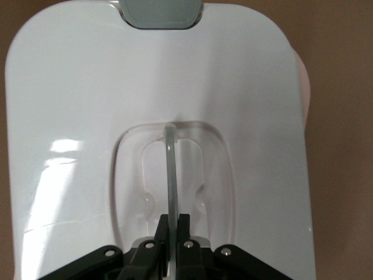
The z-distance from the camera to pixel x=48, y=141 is 18.2 cm.
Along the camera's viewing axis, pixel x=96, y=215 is 18.7 cm out.
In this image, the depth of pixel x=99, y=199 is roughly 18.9 cm.
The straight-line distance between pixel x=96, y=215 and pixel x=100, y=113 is 8.6 cm.
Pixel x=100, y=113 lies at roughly 19.1 cm from the camera.
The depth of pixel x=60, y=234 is 18.0 cm.
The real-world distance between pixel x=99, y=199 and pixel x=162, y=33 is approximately 15.3 cm.
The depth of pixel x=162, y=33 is 19.7 cm.
